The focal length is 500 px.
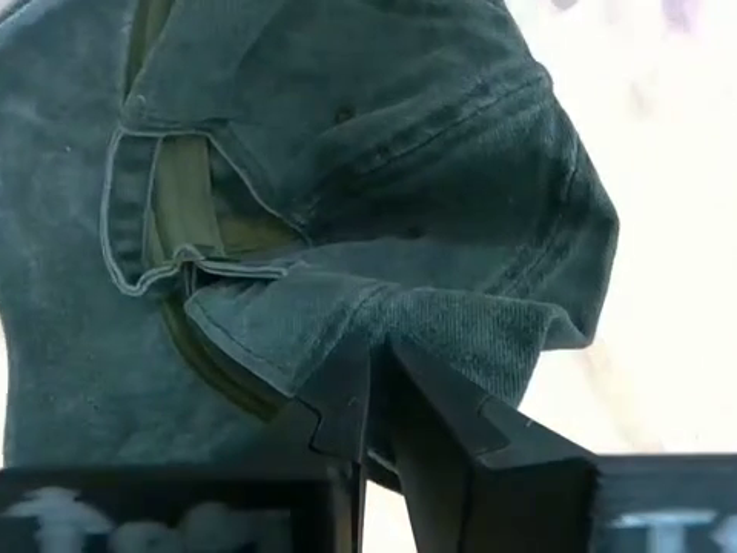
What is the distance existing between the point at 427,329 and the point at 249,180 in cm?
9.1

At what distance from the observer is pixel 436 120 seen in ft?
0.454

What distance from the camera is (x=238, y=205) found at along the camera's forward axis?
169 mm

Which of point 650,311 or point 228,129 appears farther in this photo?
point 650,311

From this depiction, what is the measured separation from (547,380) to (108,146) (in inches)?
8.21

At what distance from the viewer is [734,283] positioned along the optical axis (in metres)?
0.230

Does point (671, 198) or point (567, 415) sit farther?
point (567, 415)

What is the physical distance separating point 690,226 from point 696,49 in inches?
2.75

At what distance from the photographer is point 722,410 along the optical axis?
25.7 cm

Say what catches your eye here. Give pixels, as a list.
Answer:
- dark green hat (307, 183)

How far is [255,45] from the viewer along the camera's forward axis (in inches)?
6.31

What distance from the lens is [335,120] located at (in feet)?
0.518

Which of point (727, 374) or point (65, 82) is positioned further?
point (727, 374)

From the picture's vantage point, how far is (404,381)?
3.57 inches

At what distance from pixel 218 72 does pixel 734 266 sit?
0.749ft

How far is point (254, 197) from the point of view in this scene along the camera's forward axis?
16.8 cm

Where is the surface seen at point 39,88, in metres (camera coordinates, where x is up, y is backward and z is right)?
(0.063, -0.160, -0.111)

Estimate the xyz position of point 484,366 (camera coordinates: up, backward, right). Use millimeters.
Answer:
(-19, -106, 24)
